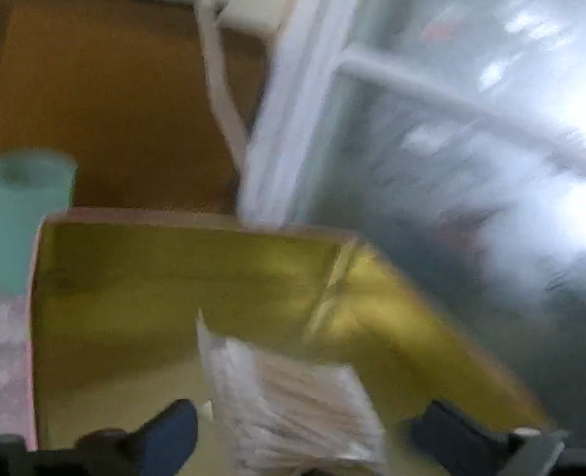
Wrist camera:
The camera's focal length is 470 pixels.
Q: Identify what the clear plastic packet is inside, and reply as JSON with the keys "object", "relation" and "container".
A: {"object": "clear plastic packet", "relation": "in", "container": "gold-lined box"}
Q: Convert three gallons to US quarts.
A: Three US gallons equal twelve US quarts.
Q: Could you estimate how far the teal mug located at (18, 216) is from the camera? No need to be exact. Write numbers in words.
A: Thirty-two centimetres.
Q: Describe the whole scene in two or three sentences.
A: A blurry view looks into an open box with a shiny gold interior, where a clear plastic packet with pale contents sits between dark gripper fingers. A teal cup-like container stands to the left of the box, with a brown surface behind it. On the right is a white-framed, glass-like panel with bright reflections.
Q: What's the depth of the surface at (261, 323) in this frame? No need to be exact. Write numbers in words.
A: Forty-two centimetres.
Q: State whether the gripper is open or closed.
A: The gripper is open, with its two dark fingers spread apart.
Q: Along the viewing direction, how far away is the gold-lined box located at (179, 305)? No need to be exact. Write numbers in words.
A: Thirty-nine centimetres.
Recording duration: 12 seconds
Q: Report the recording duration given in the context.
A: 12 seconds
